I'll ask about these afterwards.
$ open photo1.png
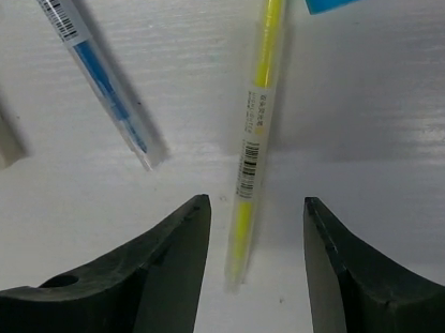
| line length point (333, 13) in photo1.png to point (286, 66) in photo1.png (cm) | 2.4 |
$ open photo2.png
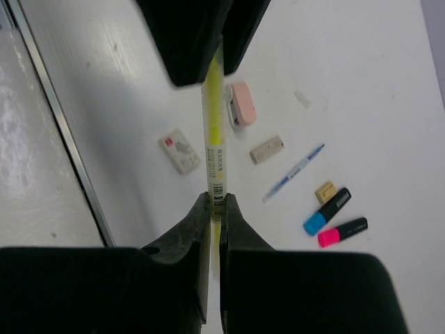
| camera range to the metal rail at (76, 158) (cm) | 32.7 |
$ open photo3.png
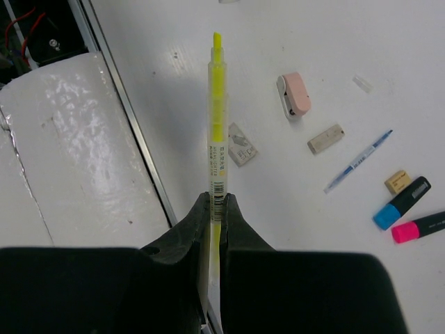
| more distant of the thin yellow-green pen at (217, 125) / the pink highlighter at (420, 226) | pink highlighter |
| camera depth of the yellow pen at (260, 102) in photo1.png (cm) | 15.0 |
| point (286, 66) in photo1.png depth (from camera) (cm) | 14.7 |
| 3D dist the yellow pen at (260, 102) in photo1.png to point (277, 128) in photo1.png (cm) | 1.4 |
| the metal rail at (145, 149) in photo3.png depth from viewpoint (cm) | 37.9 |
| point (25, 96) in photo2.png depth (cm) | 30.4 |
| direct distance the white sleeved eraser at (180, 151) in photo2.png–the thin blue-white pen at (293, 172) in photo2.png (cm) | 18.9 |
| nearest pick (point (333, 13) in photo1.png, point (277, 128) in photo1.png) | point (333, 13) in photo1.png |
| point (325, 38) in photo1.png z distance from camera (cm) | 14.0 |
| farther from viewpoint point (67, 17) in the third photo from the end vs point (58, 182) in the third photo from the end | point (58, 182) in the third photo from the end |
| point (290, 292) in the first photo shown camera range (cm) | 19.7 |
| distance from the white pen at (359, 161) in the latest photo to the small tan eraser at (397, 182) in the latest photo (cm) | 6.5 |
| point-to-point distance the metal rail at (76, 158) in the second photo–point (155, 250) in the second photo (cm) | 30.3 |
